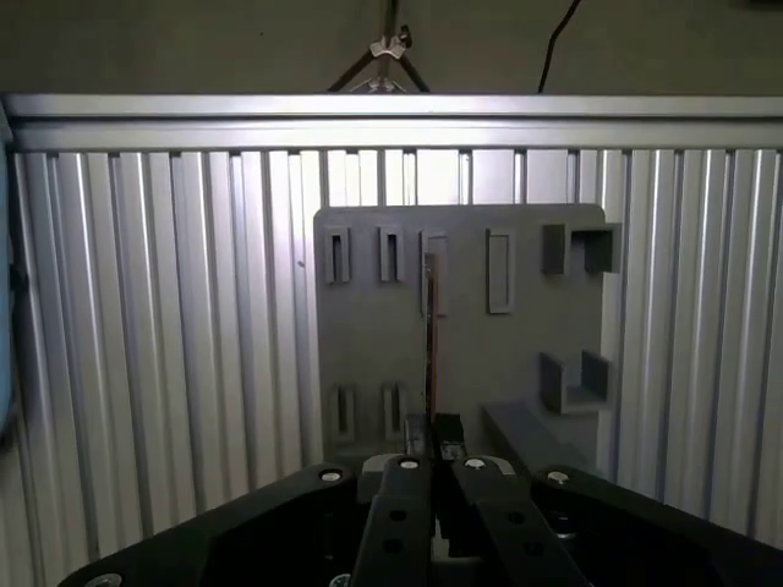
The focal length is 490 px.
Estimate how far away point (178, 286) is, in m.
0.33
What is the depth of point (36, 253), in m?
0.33
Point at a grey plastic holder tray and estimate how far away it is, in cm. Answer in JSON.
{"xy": [520, 268], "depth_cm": 34.2}
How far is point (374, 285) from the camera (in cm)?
33.5
